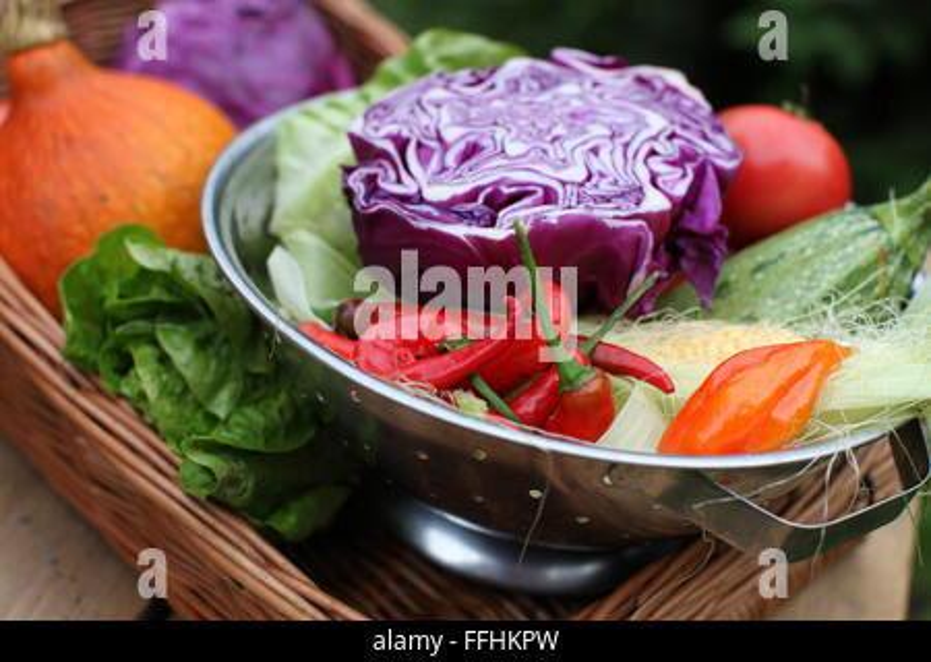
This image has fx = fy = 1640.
What distance is the red tomato at <781, 172> from the camera at, in inches? Roughly is fine.
Answer: 27
If I'm looking through this camera, how far away is the red chili pepper at <574, 375>, in inches? Roughly is fine.
Answer: 21
In this image, is the spot at pixel <38, 125> over 10 inches away from the camera?
Answer: Yes
